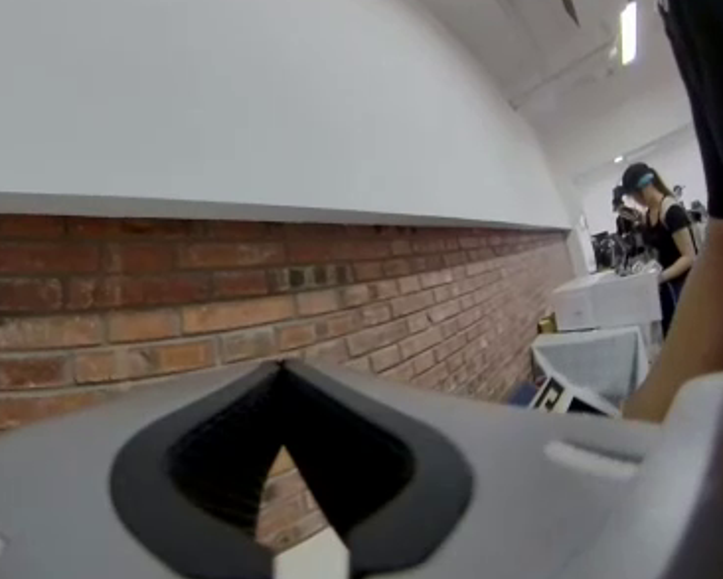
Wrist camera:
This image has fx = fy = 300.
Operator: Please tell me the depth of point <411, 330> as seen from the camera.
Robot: 91.4 cm.
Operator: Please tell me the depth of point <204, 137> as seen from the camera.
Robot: 35.8 cm.
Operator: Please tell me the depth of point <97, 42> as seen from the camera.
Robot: 22.3 cm.
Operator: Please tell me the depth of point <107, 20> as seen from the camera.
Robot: 22.8 cm.
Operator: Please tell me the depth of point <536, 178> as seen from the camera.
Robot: 245.9 cm.
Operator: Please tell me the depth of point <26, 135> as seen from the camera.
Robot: 17.2 cm.
